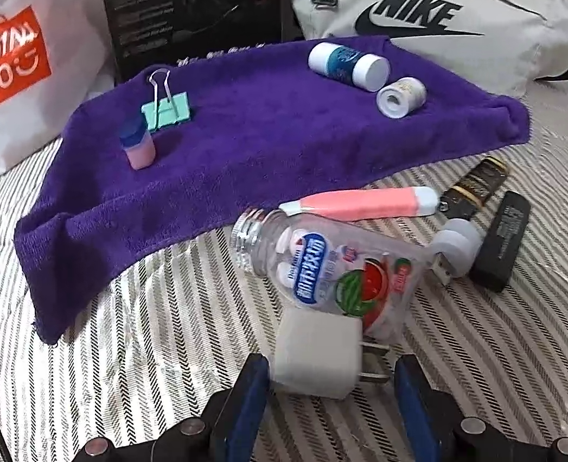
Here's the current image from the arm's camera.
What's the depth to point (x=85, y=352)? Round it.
about 14 centimetres

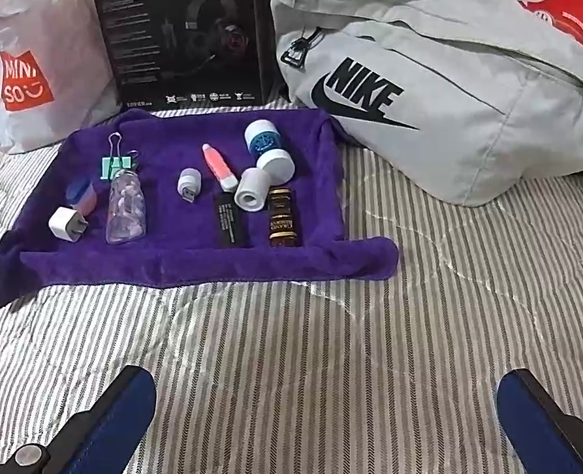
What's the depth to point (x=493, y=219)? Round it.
about 36 centimetres

